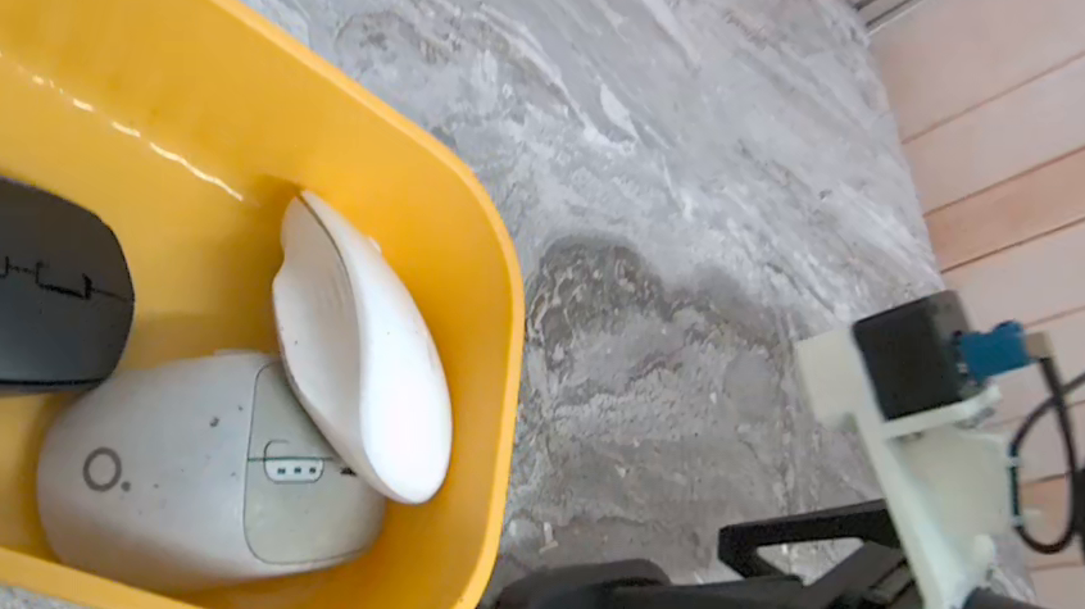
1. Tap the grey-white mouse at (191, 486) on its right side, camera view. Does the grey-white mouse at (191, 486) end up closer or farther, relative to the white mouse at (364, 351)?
farther
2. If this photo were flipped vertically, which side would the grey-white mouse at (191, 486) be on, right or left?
left
